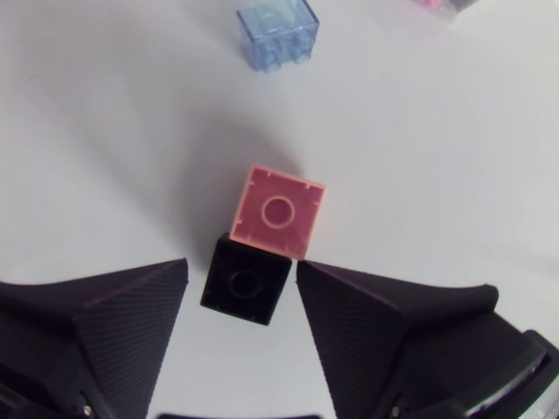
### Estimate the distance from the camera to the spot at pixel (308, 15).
About 0.091 meters.

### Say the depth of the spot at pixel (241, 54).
About 0.120 meters.

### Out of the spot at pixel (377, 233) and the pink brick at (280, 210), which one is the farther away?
The spot at pixel (377, 233).

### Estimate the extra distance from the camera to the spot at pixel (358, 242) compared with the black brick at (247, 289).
About 0.022 meters.

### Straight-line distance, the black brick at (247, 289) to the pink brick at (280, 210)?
About 0.036 meters.

